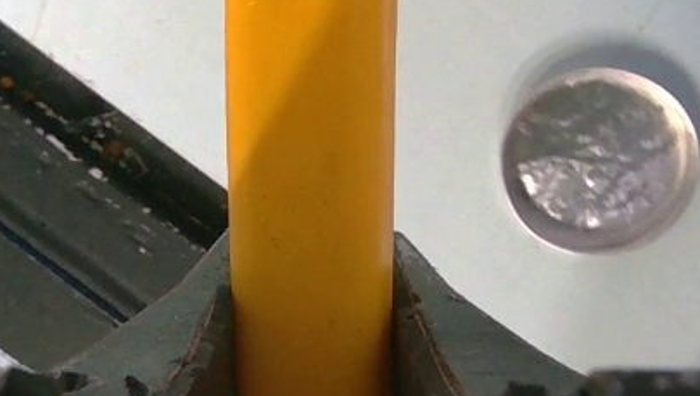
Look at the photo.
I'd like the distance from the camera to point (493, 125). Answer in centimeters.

35.4 centimeters

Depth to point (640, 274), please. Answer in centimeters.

36.1 centimeters

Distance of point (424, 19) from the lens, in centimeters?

34.7 centimeters

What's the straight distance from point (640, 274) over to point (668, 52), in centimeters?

10.4 centimeters

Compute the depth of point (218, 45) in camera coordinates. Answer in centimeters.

36.0 centimeters

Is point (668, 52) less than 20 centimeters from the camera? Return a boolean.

False

